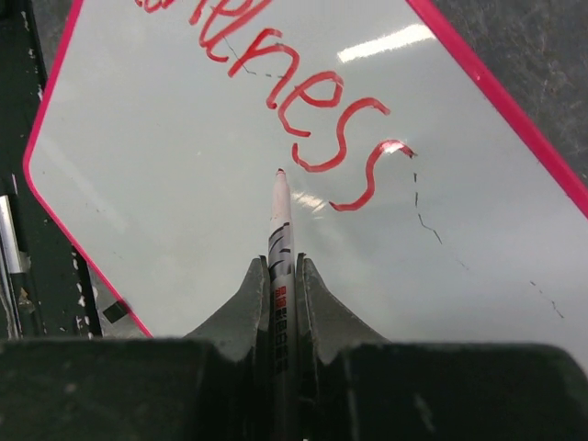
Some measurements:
Compared with the point at x=143, y=194, is the point at x=39, y=171 closer to the camera? Reply YES or NO. -> NO
Compared with the point at x=28, y=120, is the point at x=100, y=137 closer to the camera? Reply YES or NO. -> YES
Compared with the point at x=253, y=319, is the point at x=488, y=160 closer to the camera? Reply YES or NO. -> NO
Check: the point at x=94, y=178 nearer than 200 mm to camera? Reply YES or NO. -> NO
In the actual world, the point at x=253, y=319 is how far from the point at x=143, y=194? I need it in millimeters. -> 202 mm
